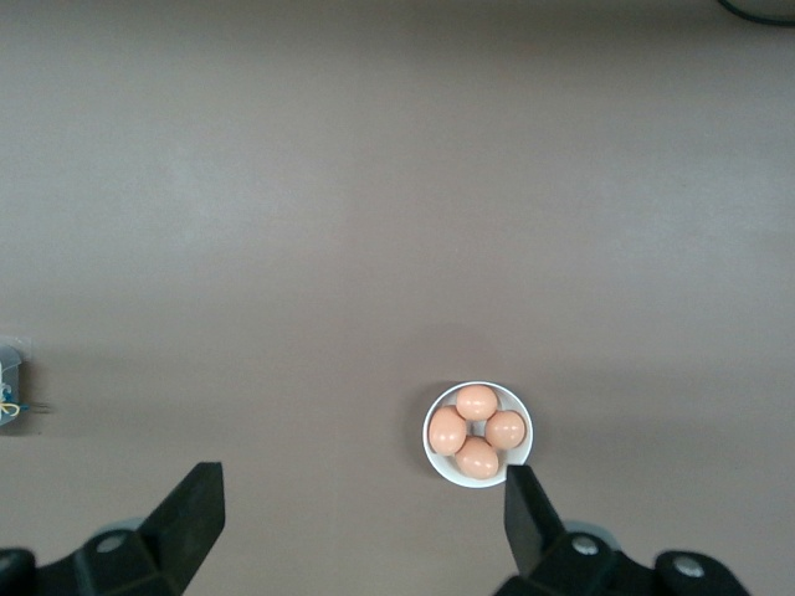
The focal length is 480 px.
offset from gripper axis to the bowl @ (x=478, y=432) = 10.3 centimeters right, then 13.3 centimeters down
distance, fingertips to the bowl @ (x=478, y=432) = 40.1 centimeters
